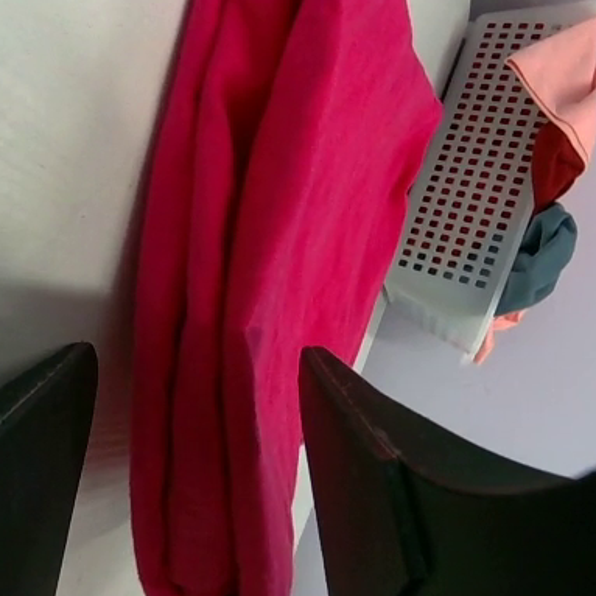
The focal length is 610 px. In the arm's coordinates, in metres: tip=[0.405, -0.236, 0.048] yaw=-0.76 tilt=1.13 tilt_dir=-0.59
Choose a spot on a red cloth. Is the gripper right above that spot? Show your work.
Red cloth: at (302, 117)
Where the gripper would land: (111, 324)
Error right in the image ≈ 0.035 m
Error up in the image ≈ 0.050 m
Image right, in the arm's axes = (cos(yaw), sin(yaw)) = (cos(-0.76), sin(-0.76)) = (0.725, -0.689)
Image up, in the arm's axes = (-sin(yaw), cos(yaw)) = (0.689, 0.725)
Move = error right × image right + error up × image up = 0.035 × (0.725, -0.689) + 0.050 × (0.689, 0.725) = (0.060, 0.012) m
Goal = tip + move = (0.405, -0.236) + (0.060, 0.012) = (0.465, -0.224) m
Length of the move = √(0.060² + 0.012²) = 0.061 m
Lined up (within 0.02 m)? 0.061 ≥ 0.02, so no
